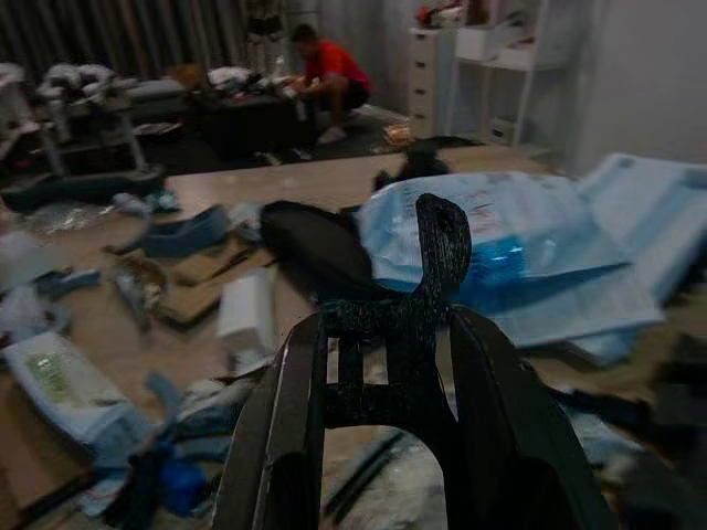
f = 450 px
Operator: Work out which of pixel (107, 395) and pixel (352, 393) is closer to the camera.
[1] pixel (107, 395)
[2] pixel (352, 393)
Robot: [2]
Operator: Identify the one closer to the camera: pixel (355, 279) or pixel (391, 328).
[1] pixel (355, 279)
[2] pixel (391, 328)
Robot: [2]
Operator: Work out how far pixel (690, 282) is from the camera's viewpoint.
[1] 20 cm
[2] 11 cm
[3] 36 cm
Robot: [3]
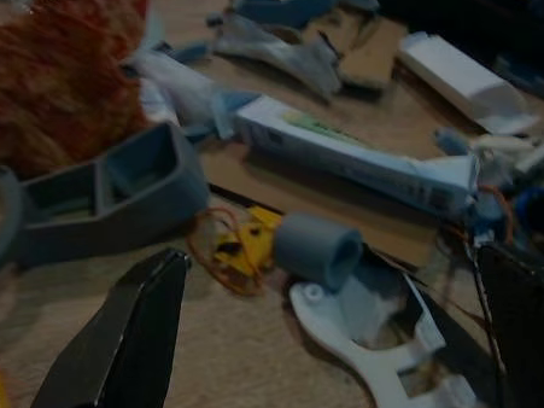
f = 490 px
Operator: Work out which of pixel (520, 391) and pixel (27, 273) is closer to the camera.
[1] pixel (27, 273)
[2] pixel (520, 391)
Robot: [2]
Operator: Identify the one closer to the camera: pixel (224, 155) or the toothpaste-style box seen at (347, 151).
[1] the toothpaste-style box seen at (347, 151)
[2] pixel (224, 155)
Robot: [1]
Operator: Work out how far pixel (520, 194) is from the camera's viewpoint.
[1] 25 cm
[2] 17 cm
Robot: [1]
